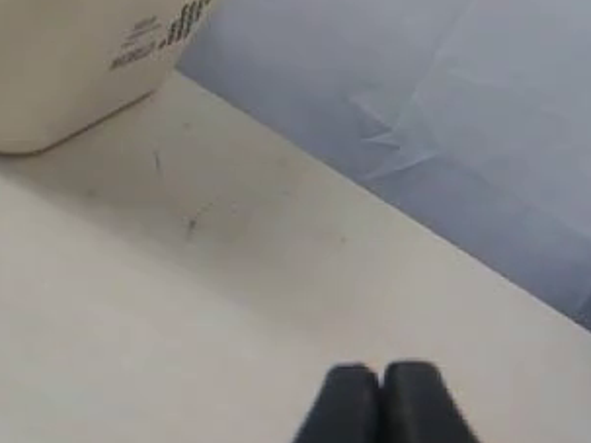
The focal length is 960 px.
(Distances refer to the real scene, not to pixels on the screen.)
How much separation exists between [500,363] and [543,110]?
261 mm

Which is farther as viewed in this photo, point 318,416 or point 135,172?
point 135,172

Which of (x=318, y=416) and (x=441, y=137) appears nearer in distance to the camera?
(x=318, y=416)

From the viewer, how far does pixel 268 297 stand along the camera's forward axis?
520 mm

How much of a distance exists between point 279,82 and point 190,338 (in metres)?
0.393

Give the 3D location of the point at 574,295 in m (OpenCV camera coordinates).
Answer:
(0.243, 0.065, 0.825)

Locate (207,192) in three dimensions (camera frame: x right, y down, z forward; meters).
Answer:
(-0.052, -0.018, 0.578)

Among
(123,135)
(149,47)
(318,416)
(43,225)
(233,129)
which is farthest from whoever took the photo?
(233,129)

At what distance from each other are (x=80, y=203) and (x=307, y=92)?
34.2 centimetres

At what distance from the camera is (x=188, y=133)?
624 millimetres

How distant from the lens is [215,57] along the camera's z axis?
2.684ft

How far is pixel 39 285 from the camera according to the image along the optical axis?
1.438ft

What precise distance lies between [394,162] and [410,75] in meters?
0.079

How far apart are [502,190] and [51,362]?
1.605 feet

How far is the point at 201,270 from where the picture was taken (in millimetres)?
510

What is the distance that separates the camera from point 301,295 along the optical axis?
53.8 centimetres

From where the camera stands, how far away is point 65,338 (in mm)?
419

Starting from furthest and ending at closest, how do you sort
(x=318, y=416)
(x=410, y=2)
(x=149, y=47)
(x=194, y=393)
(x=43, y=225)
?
1. (x=410, y=2)
2. (x=149, y=47)
3. (x=43, y=225)
4. (x=194, y=393)
5. (x=318, y=416)

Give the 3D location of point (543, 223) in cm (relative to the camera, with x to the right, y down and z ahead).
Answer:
(21.1, 0.2, 80.6)

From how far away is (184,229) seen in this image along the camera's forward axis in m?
0.532

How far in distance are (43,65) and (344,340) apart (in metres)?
0.209

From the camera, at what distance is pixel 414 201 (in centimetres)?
82.6

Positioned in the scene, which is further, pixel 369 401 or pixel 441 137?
pixel 441 137
